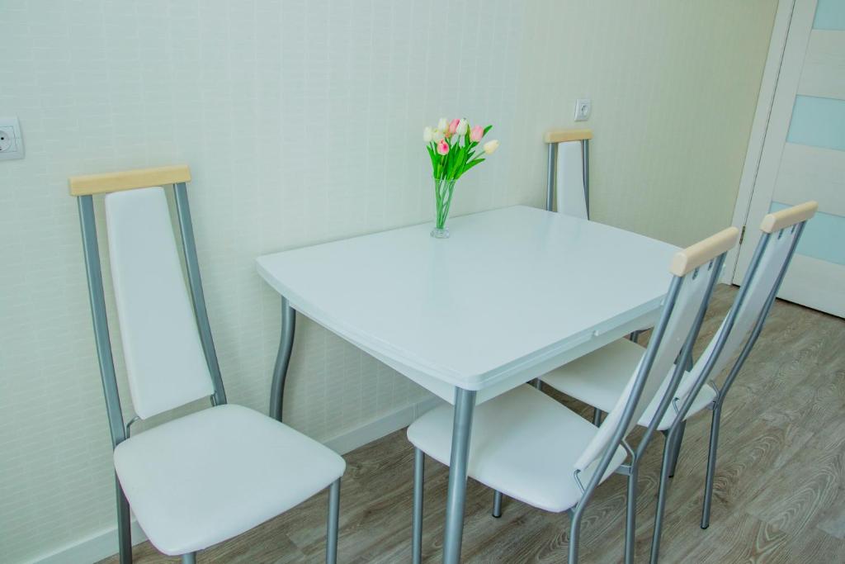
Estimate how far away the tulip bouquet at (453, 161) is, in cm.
198.9
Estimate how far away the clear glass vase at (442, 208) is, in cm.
208.4
